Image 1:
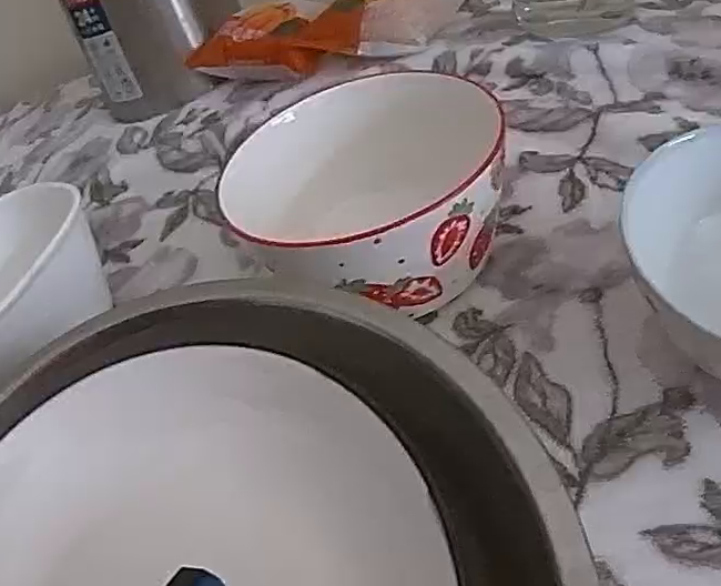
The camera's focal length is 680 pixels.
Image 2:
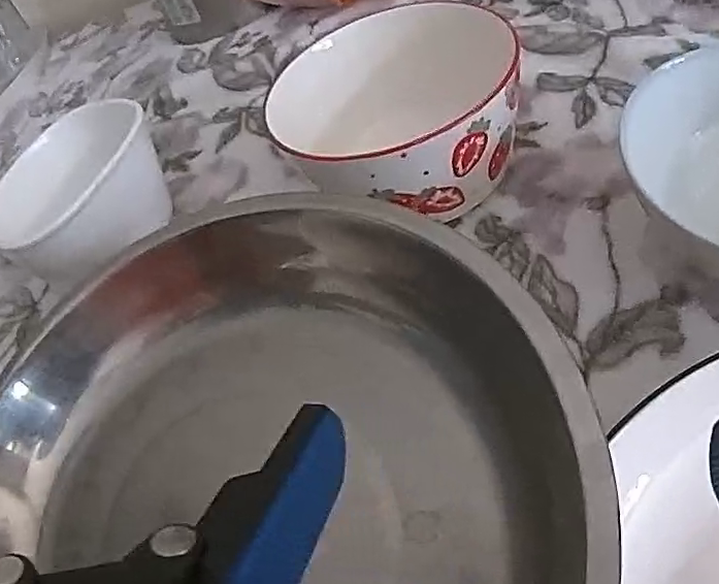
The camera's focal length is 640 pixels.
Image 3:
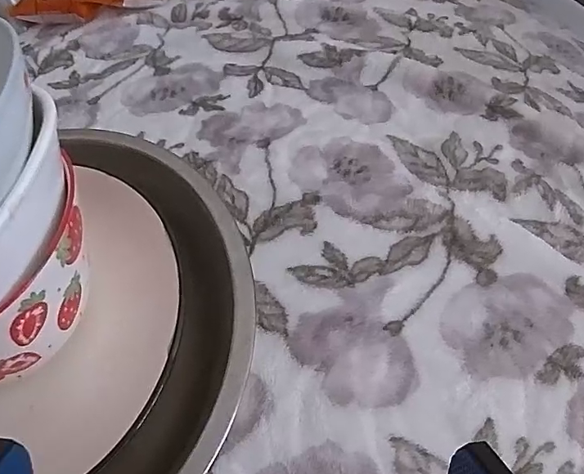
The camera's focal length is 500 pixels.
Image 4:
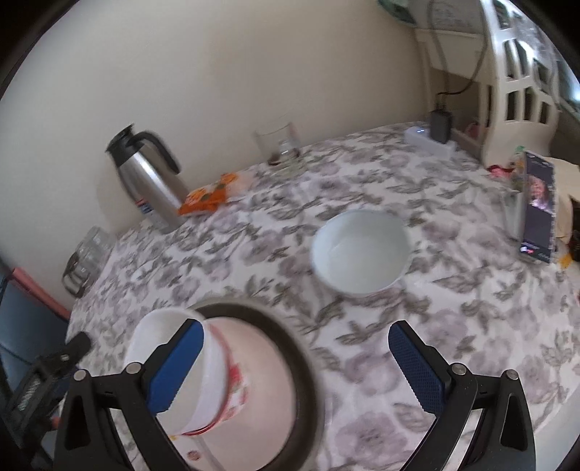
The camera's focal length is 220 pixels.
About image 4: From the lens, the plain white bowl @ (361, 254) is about 11 in away.
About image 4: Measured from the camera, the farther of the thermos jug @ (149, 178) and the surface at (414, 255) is the thermos jug @ (149, 178).
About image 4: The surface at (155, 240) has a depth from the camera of 19 in.
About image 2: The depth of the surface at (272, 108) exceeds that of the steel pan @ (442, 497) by 4 in.
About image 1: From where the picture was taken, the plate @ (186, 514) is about 8 in away.
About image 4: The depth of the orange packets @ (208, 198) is 18 in.
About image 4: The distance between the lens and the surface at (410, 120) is 19 in.
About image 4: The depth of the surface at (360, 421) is 7 in.
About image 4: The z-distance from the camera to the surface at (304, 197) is 15 in.
